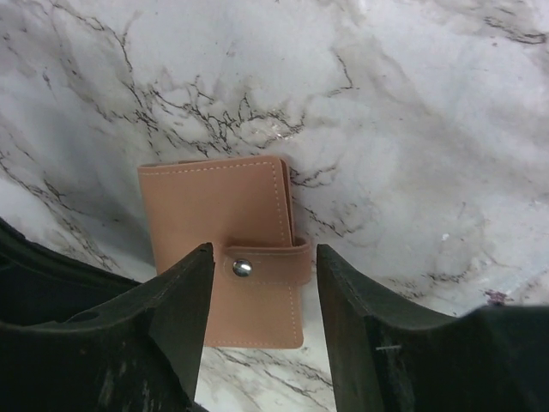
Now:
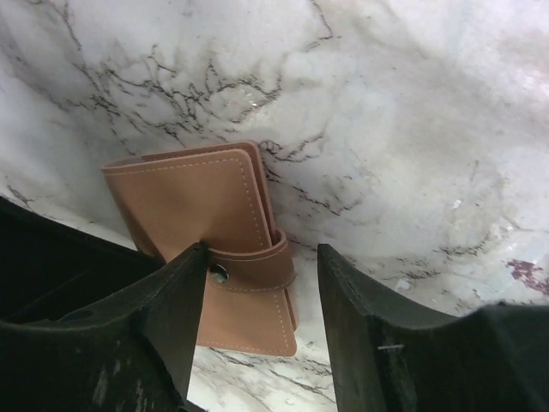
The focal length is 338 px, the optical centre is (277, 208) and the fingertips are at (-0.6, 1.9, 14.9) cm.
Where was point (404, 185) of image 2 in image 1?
[401, 217]
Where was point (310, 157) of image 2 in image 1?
[322, 184]
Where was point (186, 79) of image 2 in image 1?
[222, 107]
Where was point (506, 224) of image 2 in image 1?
[485, 258]
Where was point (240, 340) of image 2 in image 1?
[248, 335]
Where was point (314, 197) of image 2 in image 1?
[322, 219]
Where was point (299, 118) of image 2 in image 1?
[317, 151]
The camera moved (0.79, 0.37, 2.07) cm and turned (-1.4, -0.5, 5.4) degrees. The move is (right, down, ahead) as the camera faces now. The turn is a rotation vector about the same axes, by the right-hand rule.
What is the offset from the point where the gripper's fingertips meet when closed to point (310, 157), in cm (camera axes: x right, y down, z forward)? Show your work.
Same point in image 1: (322, 184)
Lens distortion: small
Without the rotation = (322, 184) rotated by (1.4, 0.5, -5.4) degrees = (322, 171)
Disparity in y = 171 - 157 = 14 px
Pixels from centre = 171 - 208 = -37 px
Depth = (focal length * move down - pixels from centre * move ahead) / disparity = (338 * 0.37 - (-37) * 2.07) / 14 = (125.06 - (-76.59)) / 14 = 201.65 / 14 = 14.4 cm
Right of the camera = (x - centre x) * depth / focal length = (310 - 277) * 14.4 / 338 = 1.4 cm
Down from the camera = (y - centre y) * depth / focal length = (157 - 208) * 14.4 / 338 = -2.2 cm
Offset = (right, down, depth) - fingertips = (1.4, -2.2, 14.4) - (-0.6, 1.9, 14.9) = (2.0, -4.1, -0.5) cm
Between the fingers? no
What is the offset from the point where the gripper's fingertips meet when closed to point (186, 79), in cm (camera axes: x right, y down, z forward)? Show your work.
Same point in image 1: (222, 107)
Lens distortion: small
Without the rotation = (222, 107) rotated by (1.4, 0.5, -5.4) degrees = (215, 104)
Disparity in x = 215 - 186 = 29 px
Pixels from centre = 215 - 277 = -62 px
Depth = (focal length * move right - pixels from centre * move ahead) / disparity = (338 * 0.79 - (-62) * 2.07) / 29 = (267.02 - (-128.34)) / 29 = 395.36 / 29 = 13.6 cm
Right of the camera = (x - centre x) * depth / focal length = (186 - 277) * 13.6 / 338 = -3.7 cm
Down from the camera = (y - centre y) * depth / focal length = (79 - 208) * 13.6 / 338 = -5.2 cm
Offset = (right, down, depth) - fingertips = (-3.7, -5.2, 13.6) - (-0.6, 1.9, 14.9) = (-3.1, -7.1, -1.3) cm
Between the fingers? no
